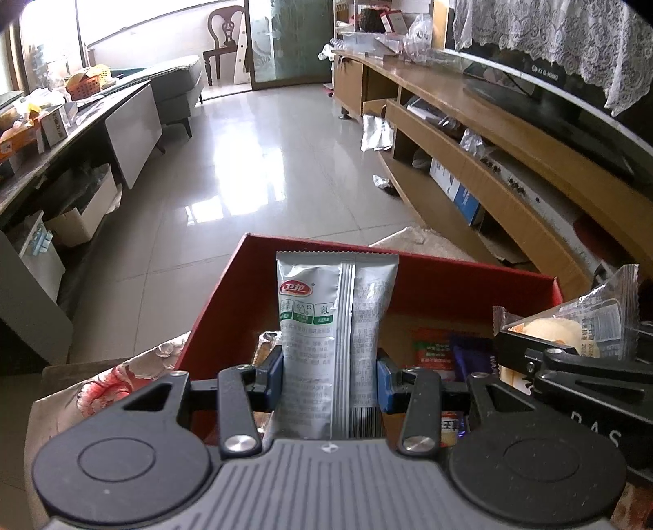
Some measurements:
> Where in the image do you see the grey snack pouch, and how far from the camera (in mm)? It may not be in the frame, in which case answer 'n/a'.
(333, 326), 139 millimetres
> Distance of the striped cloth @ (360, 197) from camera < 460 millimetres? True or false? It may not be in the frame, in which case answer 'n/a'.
n/a
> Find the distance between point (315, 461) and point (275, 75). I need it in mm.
2661 millimetres
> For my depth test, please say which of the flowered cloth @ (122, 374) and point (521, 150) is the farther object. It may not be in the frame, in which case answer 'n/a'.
point (521, 150)
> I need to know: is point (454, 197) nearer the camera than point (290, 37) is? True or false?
true
